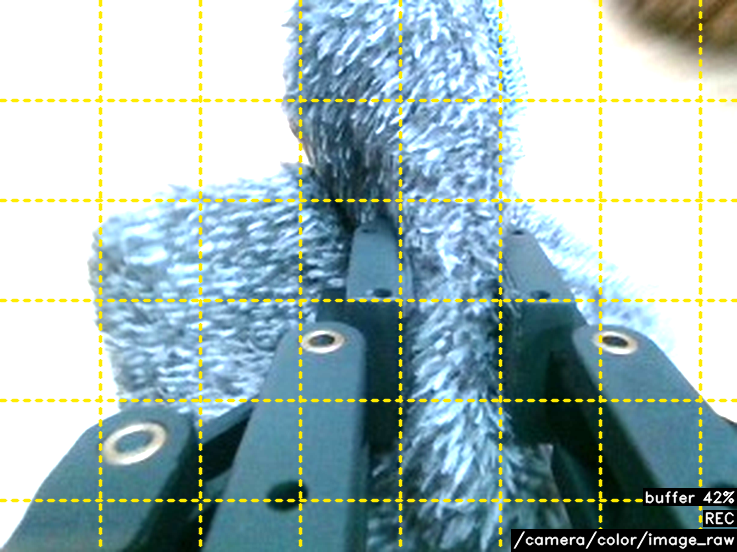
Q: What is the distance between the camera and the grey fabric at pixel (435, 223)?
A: ~90 millimetres
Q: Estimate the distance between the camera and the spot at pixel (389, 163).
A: ~95 millimetres
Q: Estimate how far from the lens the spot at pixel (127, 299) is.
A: ~103 millimetres
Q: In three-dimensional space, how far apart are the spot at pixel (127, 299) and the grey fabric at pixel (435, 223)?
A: ~60 millimetres
